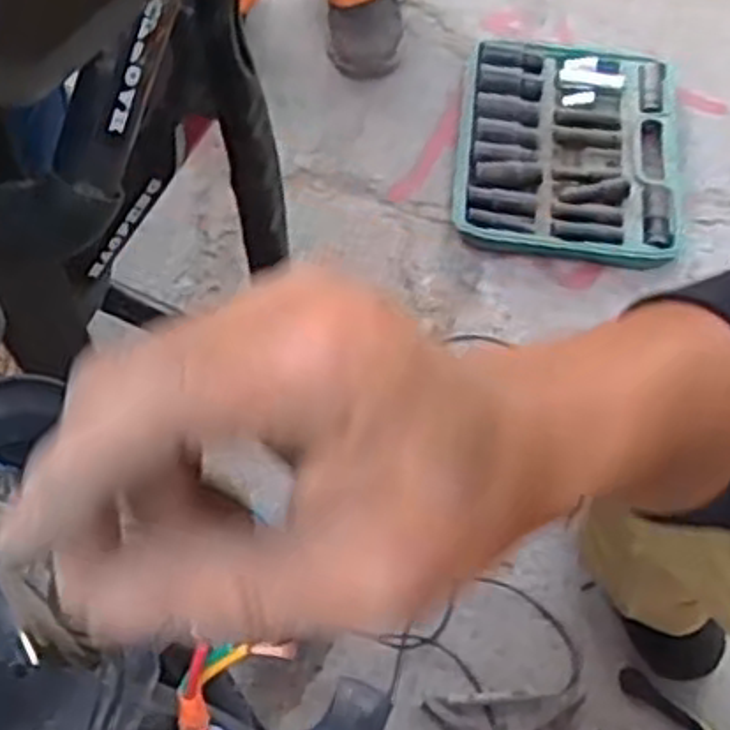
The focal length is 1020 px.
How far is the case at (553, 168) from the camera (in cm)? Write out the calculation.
Endpoints: (454, 161), (681, 161)
Physical span ≈ 27.2 cm
Apparent span = 681 - 454 = 227 px
Distance = focal length × physical span / apparent span = 1020 × 27.2 / 227 = 122.2 cm
